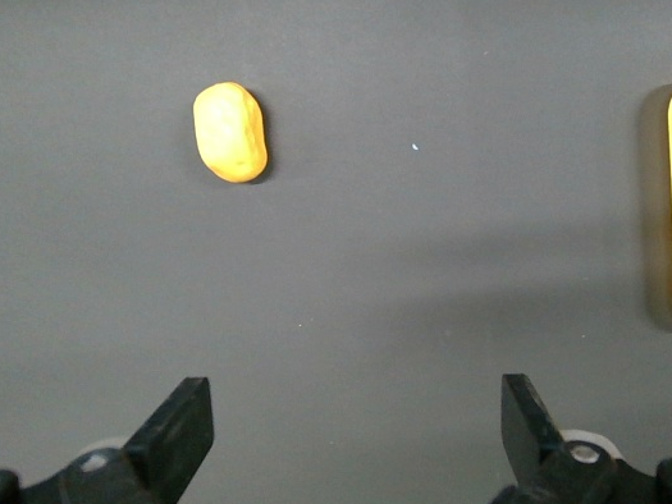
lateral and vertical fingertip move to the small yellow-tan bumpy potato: 0.137 metres to the left; 0.135 metres up
